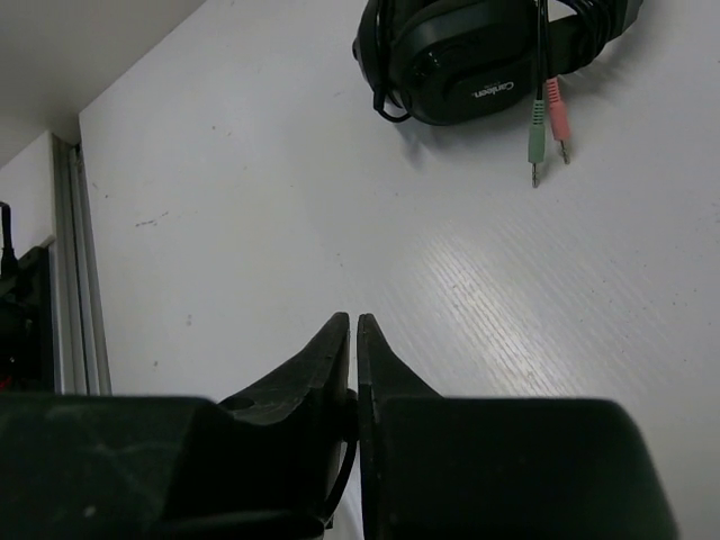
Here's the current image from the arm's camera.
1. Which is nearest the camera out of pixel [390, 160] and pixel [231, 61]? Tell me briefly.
Pixel [390, 160], I think.
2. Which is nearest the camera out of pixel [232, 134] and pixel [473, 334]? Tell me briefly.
Pixel [473, 334], I think.
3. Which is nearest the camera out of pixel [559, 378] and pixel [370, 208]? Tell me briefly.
Pixel [559, 378], I think.
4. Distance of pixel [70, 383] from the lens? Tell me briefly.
Maybe 14.0 in.
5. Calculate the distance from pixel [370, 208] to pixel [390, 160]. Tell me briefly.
My estimate is 1.5 in.
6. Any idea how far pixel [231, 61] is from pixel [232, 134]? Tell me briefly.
Roughly 4.1 in in a straight line.
